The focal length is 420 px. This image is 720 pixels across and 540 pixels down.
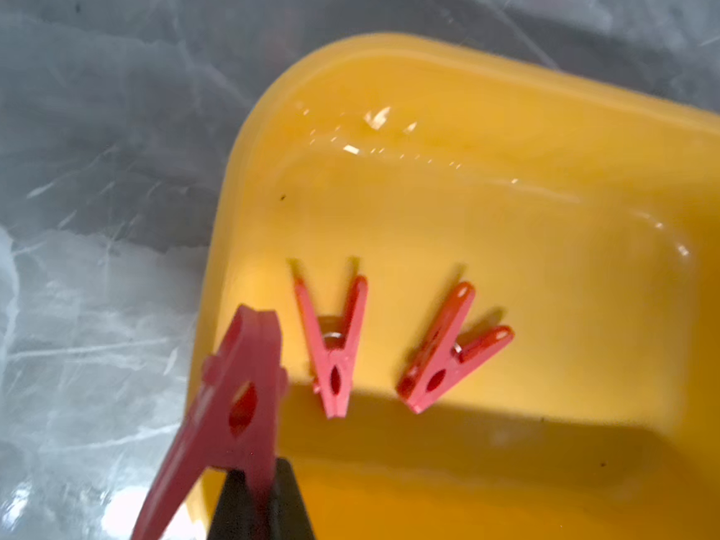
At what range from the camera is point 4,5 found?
0.439 feet

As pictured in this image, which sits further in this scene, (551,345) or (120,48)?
(551,345)

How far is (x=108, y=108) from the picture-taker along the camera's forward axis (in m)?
0.15

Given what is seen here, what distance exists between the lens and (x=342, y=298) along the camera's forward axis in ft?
0.61

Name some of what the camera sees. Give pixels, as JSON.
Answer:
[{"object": "yellow plastic storage tub", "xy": [527, 82]}]

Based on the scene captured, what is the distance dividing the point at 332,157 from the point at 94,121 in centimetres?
10.1

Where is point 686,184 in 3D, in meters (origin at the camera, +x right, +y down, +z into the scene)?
(0.123, -0.033, 0.194)

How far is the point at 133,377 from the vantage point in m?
0.16

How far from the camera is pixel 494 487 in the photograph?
0.22 m

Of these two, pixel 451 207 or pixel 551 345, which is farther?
pixel 551 345

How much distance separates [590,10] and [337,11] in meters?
0.13

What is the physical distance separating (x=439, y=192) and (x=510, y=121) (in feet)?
0.14

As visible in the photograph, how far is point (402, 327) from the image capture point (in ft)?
0.65

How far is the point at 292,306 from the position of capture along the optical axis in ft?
0.59

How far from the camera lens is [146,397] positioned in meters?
0.17

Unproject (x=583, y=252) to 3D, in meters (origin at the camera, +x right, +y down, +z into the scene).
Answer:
(0.102, -0.009, 0.227)

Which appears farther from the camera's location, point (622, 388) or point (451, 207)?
point (622, 388)

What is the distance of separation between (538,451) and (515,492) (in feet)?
0.07
